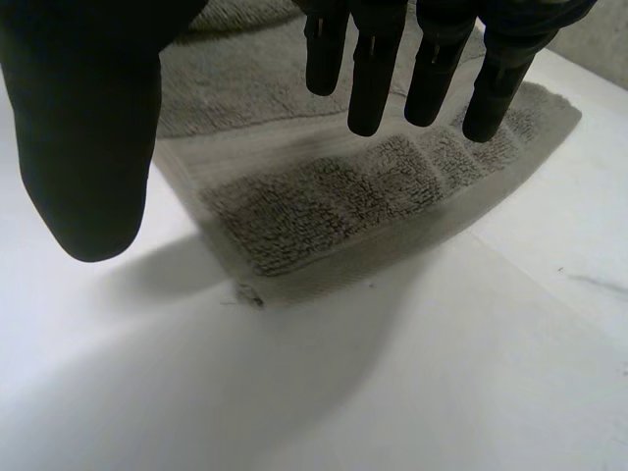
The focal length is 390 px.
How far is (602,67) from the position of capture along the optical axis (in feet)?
1.823
